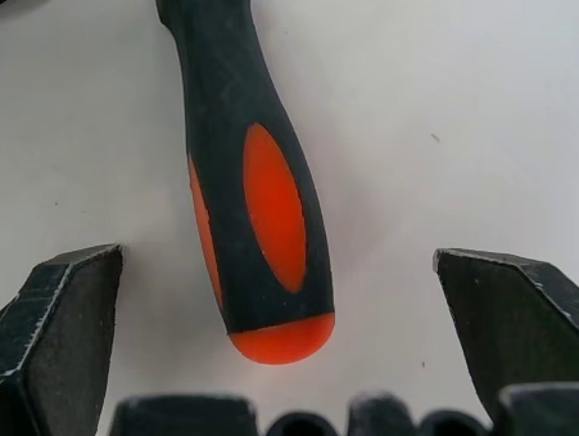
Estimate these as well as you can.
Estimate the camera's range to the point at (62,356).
Estimated at 6.6 centimeters.
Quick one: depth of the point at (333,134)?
It's about 13.2 centimeters away.
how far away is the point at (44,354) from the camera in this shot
Approximately 6.0 centimeters.
